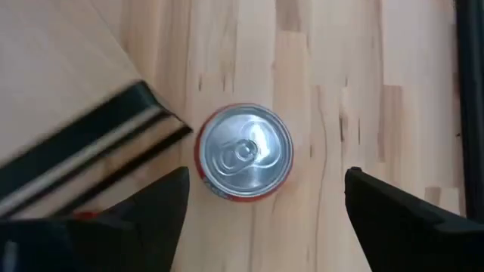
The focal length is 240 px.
**I'm about to grab the can. How wide is it, in centimeters? A rough figure will do. Answer in JSON.**
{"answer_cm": 6}

**camera to the pale plain-wood shelf board near (343, 63) distance pls
Answer in centimeters. A rough figure will do. Answer in JSON.**
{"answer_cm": 28}

**what is distance of the can to the camera
Answer in centimeters. A rough figure will do. Answer in JSON.**
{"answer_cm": 14}

